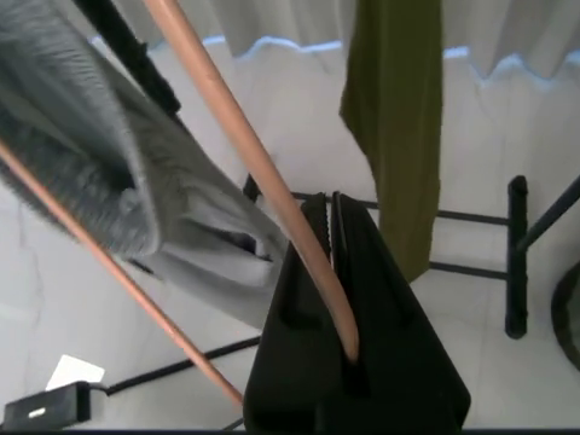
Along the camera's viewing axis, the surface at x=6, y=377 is 108 cm out.
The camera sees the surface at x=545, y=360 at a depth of 85 cm.
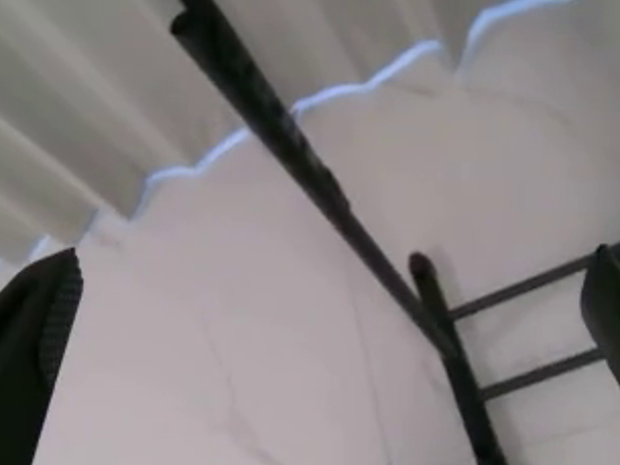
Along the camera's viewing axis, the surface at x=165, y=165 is 158 cm out.
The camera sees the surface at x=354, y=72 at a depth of 144 cm.
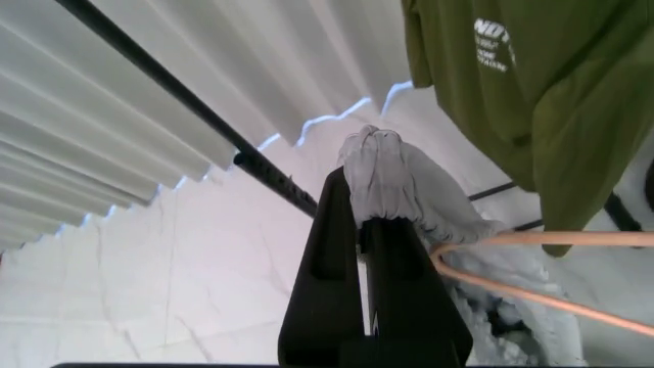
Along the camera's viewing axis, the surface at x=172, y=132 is 138 cm out.
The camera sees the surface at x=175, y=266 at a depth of 157 cm.
